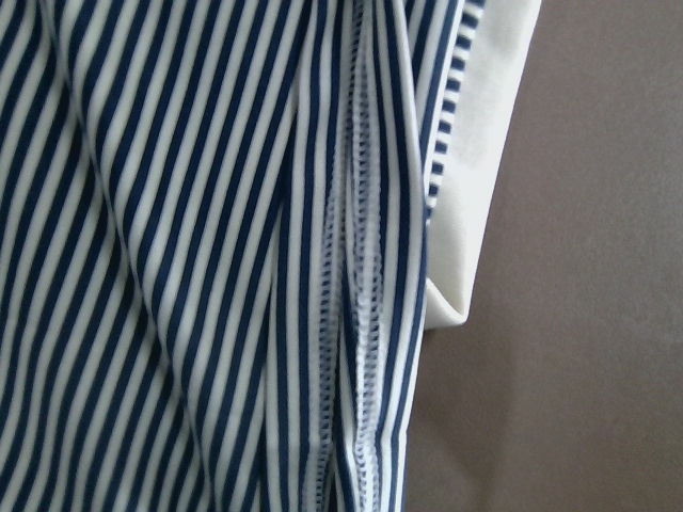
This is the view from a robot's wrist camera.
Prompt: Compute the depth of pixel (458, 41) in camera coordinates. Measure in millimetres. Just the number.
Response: 149

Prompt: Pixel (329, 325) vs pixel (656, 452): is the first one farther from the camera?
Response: no

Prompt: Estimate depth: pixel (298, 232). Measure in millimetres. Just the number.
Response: 139

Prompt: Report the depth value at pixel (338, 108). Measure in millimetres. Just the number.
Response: 140

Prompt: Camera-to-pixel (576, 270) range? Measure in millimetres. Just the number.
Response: 171

